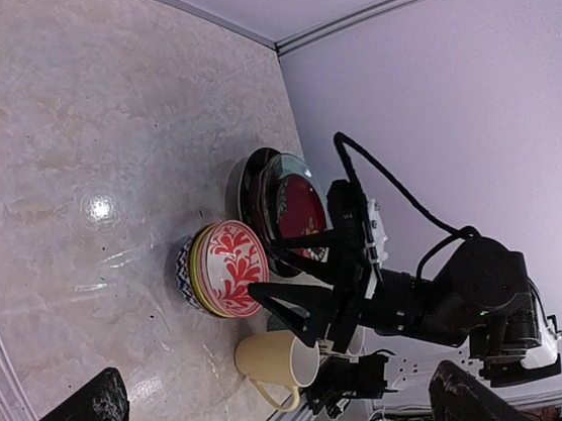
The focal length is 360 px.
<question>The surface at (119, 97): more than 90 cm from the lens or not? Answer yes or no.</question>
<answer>No.</answer>
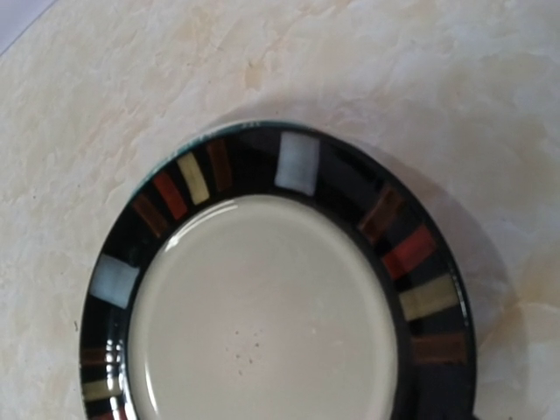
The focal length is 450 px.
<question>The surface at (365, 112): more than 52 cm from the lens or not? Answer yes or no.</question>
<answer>No.</answer>
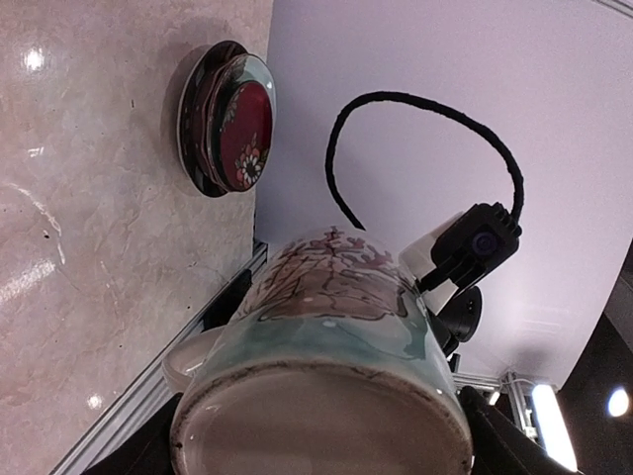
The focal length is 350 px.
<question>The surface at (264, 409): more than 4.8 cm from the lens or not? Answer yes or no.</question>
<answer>Yes.</answer>
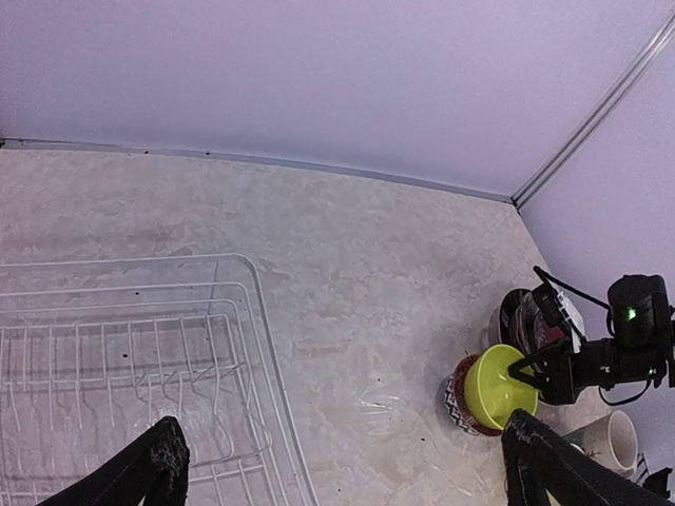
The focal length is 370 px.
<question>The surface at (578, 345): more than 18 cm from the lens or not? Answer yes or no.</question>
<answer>Yes.</answer>
